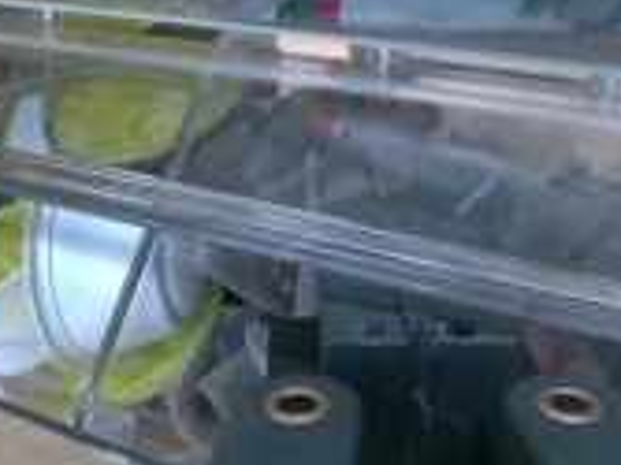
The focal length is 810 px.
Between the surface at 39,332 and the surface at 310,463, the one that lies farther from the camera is the surface at 39,332.
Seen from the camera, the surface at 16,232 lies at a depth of 21 cm.
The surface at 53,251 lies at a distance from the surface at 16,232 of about 3 cm.
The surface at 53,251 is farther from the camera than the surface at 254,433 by 12 cm.
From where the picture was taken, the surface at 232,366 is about 18 cm away.
